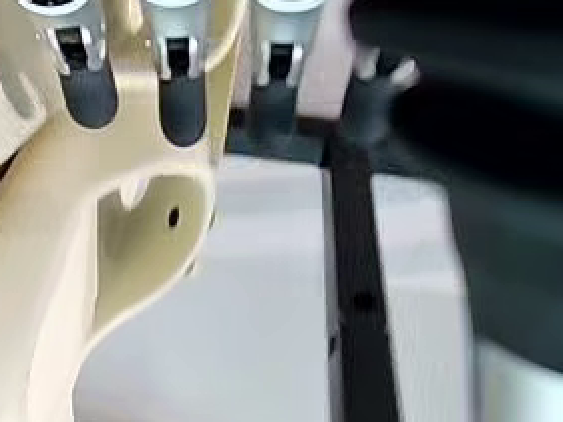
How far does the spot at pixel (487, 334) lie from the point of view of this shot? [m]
0.072 metres
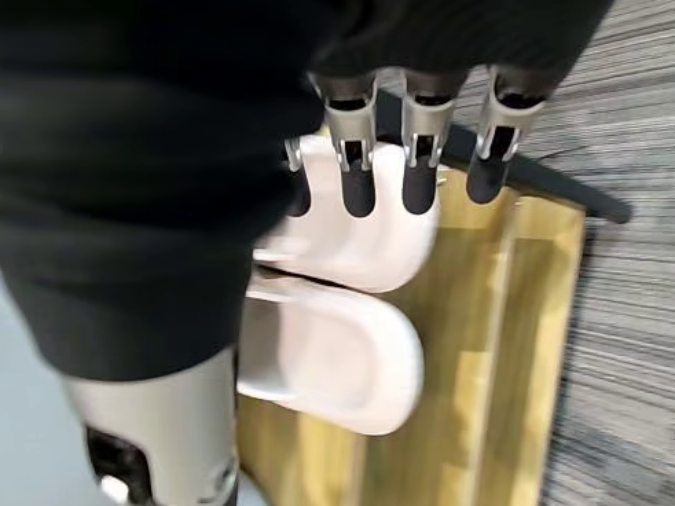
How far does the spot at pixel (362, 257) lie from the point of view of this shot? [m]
0.261 metres
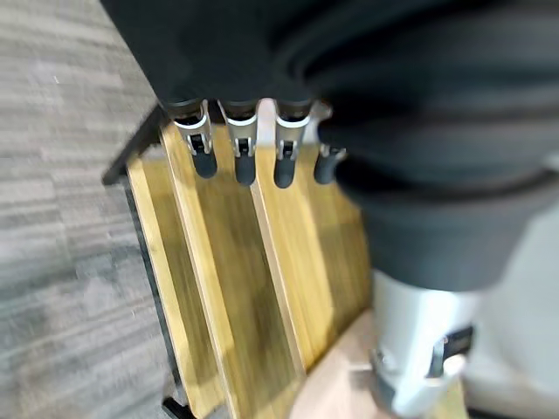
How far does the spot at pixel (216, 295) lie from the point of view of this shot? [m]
0.424 metres
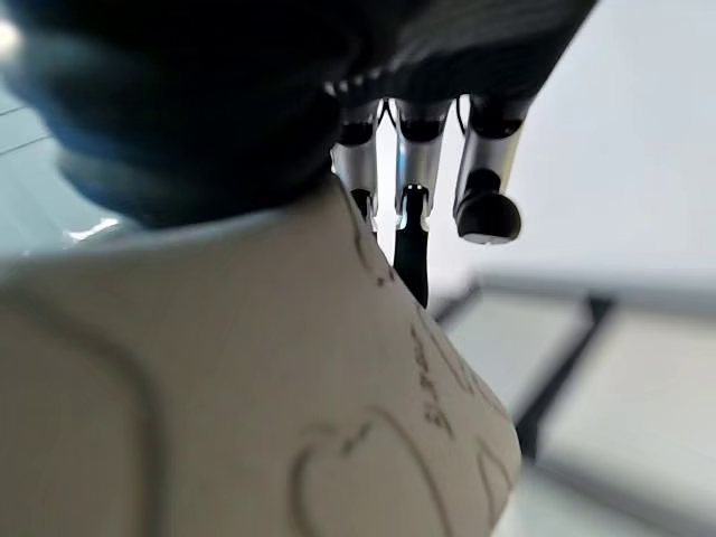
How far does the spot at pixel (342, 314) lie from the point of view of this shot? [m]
0.068 metres
